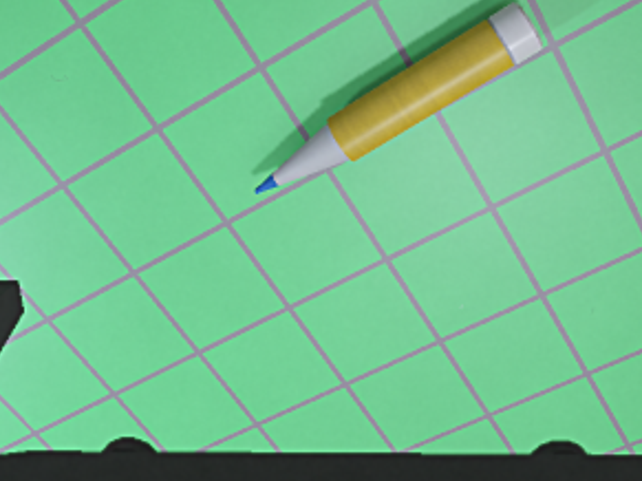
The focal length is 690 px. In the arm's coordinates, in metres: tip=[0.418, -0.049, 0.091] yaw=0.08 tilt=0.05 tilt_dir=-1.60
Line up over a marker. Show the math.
Marker: at (415, 93)
Spot straight below the gripper: (340, 72)
Error right in the picture ≈ 0.023 m
Error up in the picture ≈ -0.002 m
Picture right, in the arm's axes = (cos(yaw), sin(yaw)) = (cos(0.08), sin(0.08)) = (0.997, 0.080)
Picture up, in the arm's axes = (-sin(yaw), cos(yaw)) = (-0.080, 0.997)
Move = error right * picture right + error up * picture up = 0.023 * (0.997, 0.080) + (-0.002) * (-0.080, 0.997) = (0.023, 0.000) m
Target = tip + move = (0.418, -0.049) + (0.023, 0.000) = (0.441, -0.049) m
Distance to move = sqrt(0.023^2 + 0.000^2) = 0.023 m
Lined up to begin with (within 0.02 m)? 0.023 >= 0.02, so no
